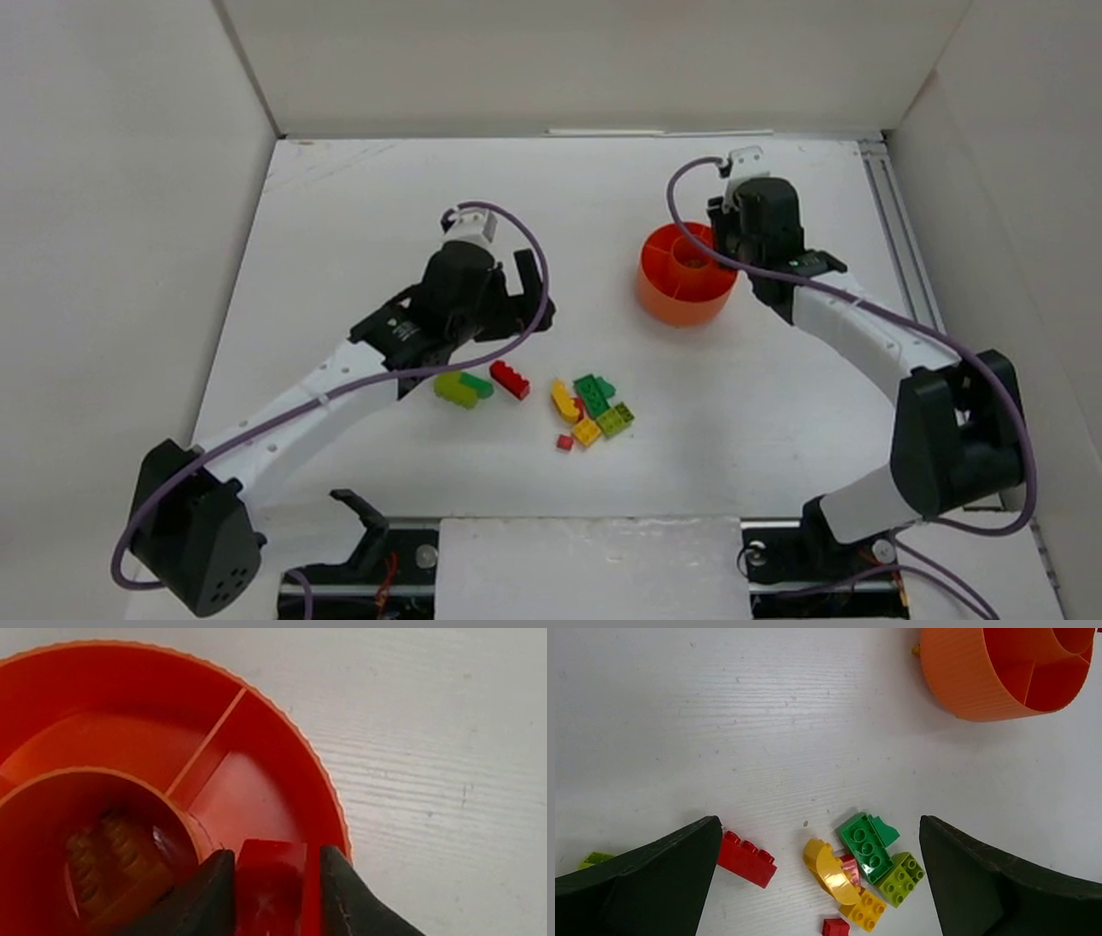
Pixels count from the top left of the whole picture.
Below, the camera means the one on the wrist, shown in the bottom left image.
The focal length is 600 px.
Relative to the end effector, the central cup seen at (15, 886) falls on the left.
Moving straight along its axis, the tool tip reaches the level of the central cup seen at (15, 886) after 0.8 cm.
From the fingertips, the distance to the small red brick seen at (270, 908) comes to 1.2 cm.
